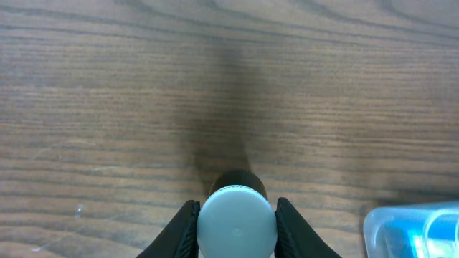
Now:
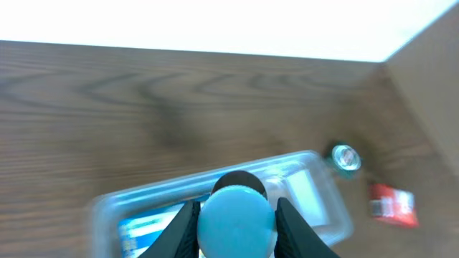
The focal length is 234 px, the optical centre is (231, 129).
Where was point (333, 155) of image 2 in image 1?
out of view
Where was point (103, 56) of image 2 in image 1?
out of view
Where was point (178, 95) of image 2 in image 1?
[443, 13]
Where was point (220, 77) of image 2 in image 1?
out of view
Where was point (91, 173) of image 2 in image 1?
[322, 130]
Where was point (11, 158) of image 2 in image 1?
[219, 91]
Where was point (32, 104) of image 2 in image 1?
[236, 15]
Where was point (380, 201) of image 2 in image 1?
out of view
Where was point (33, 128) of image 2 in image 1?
[240, 51]
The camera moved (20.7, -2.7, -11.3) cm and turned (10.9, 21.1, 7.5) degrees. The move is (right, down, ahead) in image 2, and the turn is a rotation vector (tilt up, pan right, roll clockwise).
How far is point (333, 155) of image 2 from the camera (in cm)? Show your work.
In image 1: out of view, so can't triangulate
Estimated depth ≈ 48.5 cm
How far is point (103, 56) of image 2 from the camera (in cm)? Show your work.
In image 1: out of view, so can't triangulate
Estimated depth ≈ 43.1 cm
